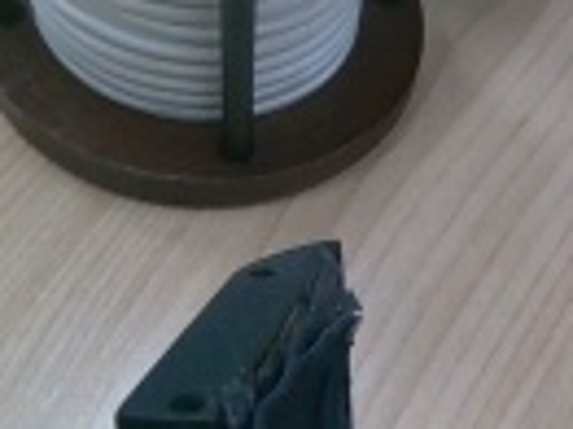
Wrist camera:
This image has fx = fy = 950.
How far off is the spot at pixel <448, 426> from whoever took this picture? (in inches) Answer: 8.0 in
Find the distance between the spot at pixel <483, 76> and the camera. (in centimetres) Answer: 25.9 cm
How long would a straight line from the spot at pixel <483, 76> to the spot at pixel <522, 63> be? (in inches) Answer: 0.5 in
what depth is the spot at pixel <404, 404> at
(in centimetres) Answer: 20.5 cm
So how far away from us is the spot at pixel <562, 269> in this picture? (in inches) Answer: 8.9 in
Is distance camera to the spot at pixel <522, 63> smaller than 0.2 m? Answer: no
